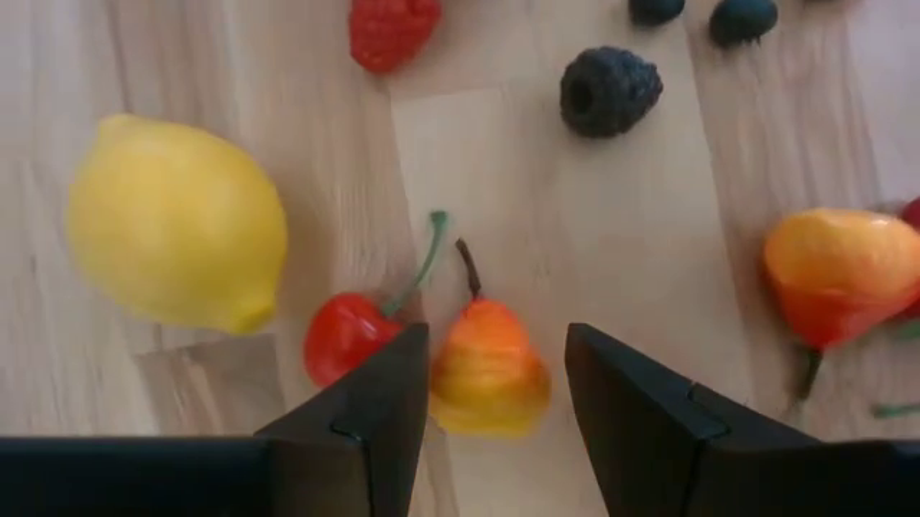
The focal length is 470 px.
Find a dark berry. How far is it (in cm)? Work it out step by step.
Pixel: (610, 89)
Edges: (574, 59), (637, 122)
Size in the image = √((637 - 574)² + (122 - 59)²) = 89 px
Real size ≈ 2.3 cm
Distance from the camera = focal length · real size / size in the image = 470 · 2.3 / 89 = 12.1 cm
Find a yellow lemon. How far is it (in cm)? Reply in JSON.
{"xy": [176, 223], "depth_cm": 9.4}
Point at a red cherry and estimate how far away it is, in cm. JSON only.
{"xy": [345, 338], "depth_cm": 11.2}
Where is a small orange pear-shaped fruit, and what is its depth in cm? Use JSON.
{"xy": [486, 376], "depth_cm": 10.5}
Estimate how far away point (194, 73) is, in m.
0.132
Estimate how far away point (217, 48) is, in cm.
13.3
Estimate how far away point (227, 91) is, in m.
0.132
